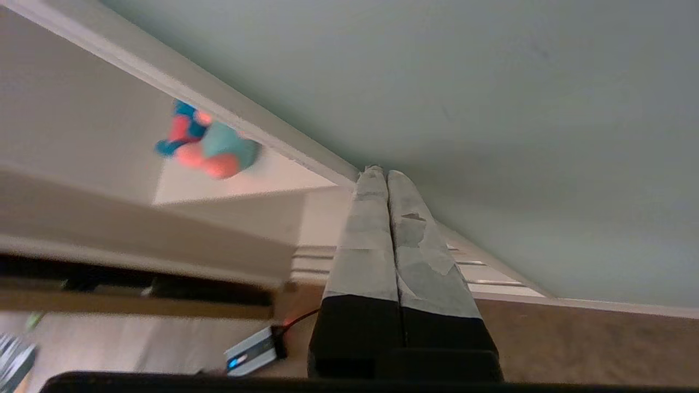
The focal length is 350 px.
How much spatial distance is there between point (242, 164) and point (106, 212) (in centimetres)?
34.5

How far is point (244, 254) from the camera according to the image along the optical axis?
0.937 metres

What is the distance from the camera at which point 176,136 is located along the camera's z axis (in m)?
0.579

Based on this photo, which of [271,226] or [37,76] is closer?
[37,76]

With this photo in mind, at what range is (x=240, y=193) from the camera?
0.539 m

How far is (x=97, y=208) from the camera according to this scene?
650 millimetres

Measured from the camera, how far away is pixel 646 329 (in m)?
0.660

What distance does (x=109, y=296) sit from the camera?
77.8cm

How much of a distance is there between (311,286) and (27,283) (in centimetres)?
67.5

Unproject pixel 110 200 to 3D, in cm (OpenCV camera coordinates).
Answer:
(-46.0, 0.2, 66.8)

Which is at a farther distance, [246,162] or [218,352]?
[218,352]

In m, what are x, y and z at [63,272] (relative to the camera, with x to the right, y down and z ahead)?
(-0.625, 0.161, 0.756)

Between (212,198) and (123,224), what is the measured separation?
9.91 inches

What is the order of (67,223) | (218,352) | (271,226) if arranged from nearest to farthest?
(67,223) → (271,226) → (218,352)

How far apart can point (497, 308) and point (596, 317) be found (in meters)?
0.191

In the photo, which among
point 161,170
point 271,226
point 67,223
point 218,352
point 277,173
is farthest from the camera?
point 218,352

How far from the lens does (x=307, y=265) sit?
105.9 centimetres

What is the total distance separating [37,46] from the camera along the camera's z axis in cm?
56.7

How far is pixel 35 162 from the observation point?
0.570m

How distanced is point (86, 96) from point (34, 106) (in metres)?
0.076

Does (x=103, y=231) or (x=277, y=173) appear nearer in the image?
(x=277, y=173)

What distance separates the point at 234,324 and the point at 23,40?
988mm

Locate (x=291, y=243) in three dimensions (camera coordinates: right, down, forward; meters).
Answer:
(-0.180, 0.137, 1.068)
